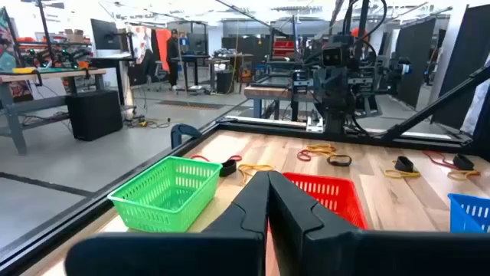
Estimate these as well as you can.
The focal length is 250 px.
Which side should I shove the red basket located at (332, 190) from, right or left, so it slides out of the frame across the closer side edge? left
A person stands in front of the camera, facing it. Which of their hands, left or right, is nearer to the green basket located at (161, 200)? right
